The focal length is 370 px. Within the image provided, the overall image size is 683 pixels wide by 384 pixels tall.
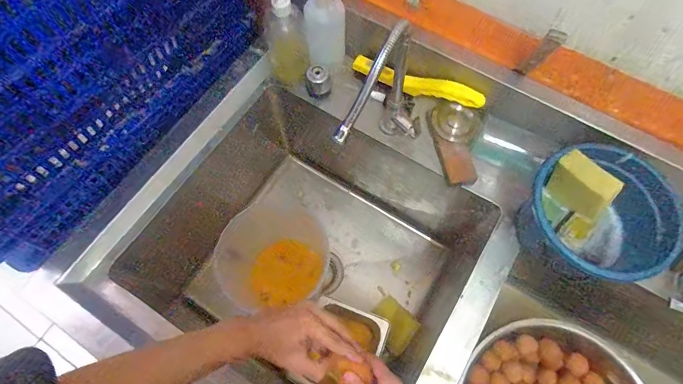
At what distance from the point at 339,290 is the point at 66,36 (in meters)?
0.687

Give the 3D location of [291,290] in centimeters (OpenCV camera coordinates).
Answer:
(-11.6, 22.9, 86.8)

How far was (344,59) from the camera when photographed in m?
0.699

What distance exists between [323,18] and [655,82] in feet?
1.586

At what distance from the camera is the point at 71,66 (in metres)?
0.437

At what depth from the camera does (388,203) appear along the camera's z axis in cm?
89.2

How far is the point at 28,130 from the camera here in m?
0.449

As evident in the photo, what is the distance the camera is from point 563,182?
55.1cm

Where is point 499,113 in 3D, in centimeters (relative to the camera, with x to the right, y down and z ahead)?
(27.1, -13.4, 63.8)

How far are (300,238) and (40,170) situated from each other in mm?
542

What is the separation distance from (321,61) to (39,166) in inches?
17.97

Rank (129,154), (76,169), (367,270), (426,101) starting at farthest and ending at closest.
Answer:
1. (367,270)
2. (426,101)
3. (129,154)
4. (76,169)

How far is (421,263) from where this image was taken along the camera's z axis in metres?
0.887

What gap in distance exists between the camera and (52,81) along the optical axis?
0.426 m

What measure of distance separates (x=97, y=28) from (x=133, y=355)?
14.52 inches

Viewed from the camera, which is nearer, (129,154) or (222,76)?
(129,154)

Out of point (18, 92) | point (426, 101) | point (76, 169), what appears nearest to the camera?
point (18, 92)

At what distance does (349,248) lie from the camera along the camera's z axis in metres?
0.893

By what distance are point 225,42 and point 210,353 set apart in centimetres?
51.1

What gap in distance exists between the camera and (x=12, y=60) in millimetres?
362

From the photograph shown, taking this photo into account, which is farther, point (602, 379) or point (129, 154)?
point (602, 379)

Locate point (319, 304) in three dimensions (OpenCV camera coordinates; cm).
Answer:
(-4.5, 23.2, 76.8)

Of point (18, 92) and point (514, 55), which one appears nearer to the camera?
point (18, 92)
